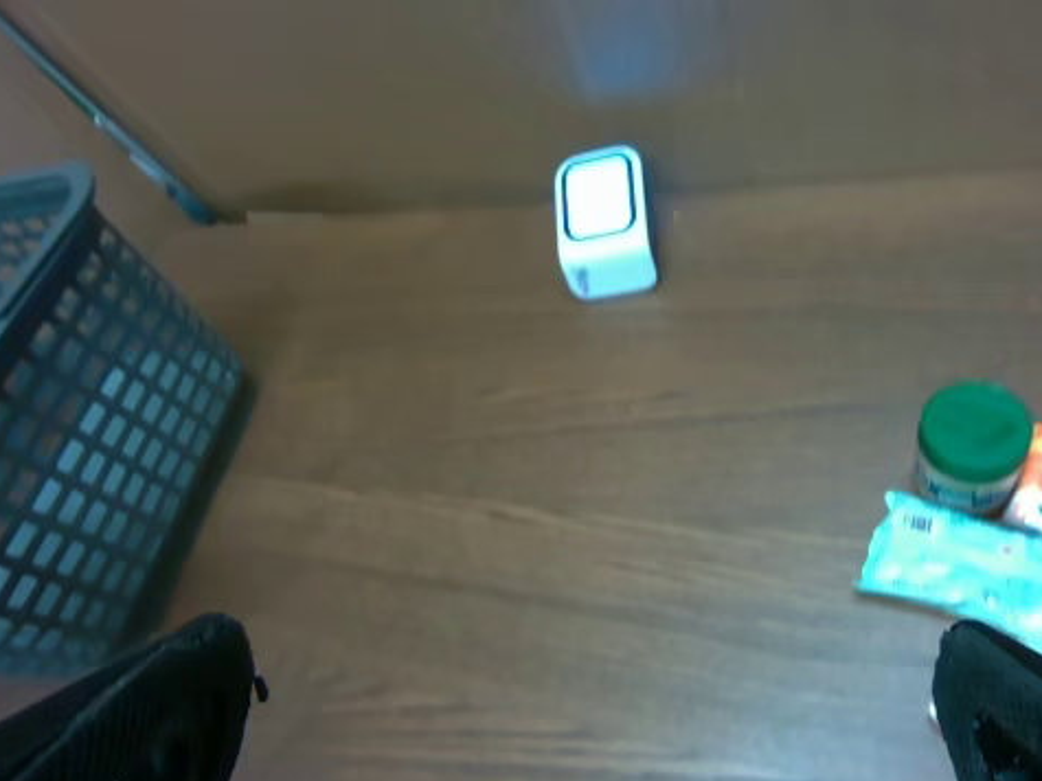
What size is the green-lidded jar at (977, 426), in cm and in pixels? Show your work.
Physical size ≈ 8.5 cm
Edges: (951, 504), (992, 382)
Size in pixels = sqrt((992 - 951)^2 + (504 - 382)^2) = 129 px
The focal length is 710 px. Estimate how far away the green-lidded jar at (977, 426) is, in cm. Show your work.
Depth = focal length * physical size / size in pixels = 710 * 8.5 / 129 = 46.8 cm
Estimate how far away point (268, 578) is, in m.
0.673
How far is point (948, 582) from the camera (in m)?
0.466
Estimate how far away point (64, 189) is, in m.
0.621
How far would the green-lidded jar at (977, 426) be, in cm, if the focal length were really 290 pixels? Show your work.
Depth = focal length * physical size / size in pixels = 290 * 8.5 / 129 = 19.1 cm
